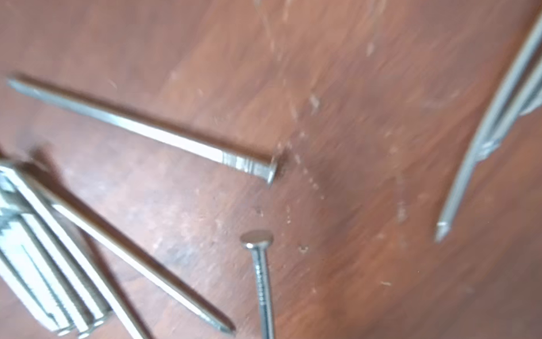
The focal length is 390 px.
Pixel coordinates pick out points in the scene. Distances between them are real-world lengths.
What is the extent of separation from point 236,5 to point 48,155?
0.192ft

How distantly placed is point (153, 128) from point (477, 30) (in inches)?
3.00

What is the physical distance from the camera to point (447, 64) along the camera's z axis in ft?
0.291

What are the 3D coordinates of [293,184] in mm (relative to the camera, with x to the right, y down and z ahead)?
(5, 4, 96)

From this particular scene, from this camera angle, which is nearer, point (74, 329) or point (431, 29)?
point (431, 29)

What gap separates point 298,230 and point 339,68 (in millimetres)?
38

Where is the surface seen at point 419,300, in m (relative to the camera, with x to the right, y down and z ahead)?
(0.039, 0.033, 0.099)

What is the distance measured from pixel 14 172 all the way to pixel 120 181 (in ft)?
0.092

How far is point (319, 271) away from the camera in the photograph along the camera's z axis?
100mm

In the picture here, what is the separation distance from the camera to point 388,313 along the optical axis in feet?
0.330

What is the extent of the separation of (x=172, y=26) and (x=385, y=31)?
48 mm

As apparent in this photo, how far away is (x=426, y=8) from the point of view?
0.087 meters

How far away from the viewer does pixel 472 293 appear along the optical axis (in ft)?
0.321

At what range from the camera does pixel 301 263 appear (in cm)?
10.0

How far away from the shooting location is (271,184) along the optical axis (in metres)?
0.097

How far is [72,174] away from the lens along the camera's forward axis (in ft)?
0.329

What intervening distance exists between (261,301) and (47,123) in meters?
0.069

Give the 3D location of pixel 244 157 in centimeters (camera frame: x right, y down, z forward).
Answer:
(-0.7, -0.2, 9.6)

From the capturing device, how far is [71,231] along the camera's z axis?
0.103m
